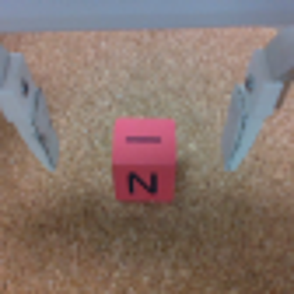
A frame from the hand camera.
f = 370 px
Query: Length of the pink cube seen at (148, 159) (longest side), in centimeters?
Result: about 4.5 centimeters
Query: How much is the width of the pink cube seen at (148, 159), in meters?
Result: about 0.029 meters
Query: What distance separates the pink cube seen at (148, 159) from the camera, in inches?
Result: about 7.1 inches
